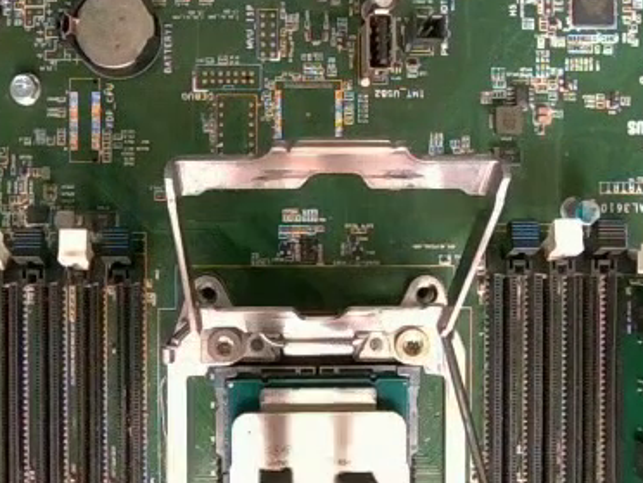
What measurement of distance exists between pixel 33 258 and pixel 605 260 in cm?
13.6

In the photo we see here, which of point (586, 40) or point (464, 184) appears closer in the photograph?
point (464, 184)

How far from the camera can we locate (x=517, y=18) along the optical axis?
0.179m

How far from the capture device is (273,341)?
6.62 inches

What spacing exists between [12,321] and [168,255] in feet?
0.137

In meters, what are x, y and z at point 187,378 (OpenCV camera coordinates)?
(-0.034, 0.034, 0.171)

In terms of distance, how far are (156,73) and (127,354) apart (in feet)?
0.234

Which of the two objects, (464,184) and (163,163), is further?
(163,163)

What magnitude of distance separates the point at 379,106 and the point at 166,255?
0.218ft

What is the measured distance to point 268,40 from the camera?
0.571 feet

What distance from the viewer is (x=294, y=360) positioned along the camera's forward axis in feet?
0.561

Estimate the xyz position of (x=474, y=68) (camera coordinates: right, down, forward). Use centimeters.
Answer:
(3.9, -4.5, 17.8)

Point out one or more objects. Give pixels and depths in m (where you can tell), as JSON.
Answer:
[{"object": "cpu cover", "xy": [331, 170]}, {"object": "coin battery", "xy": [111, 28], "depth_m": 0.166}, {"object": "module", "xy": [642, 414], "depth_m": 0.167}, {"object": "thin locking lever", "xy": [472, 431], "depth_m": 0.165}]

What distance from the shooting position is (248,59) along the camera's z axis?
0.570 feet

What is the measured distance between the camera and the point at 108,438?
17.0cm

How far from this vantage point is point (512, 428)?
17.8 centimetres

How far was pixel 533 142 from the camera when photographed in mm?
179
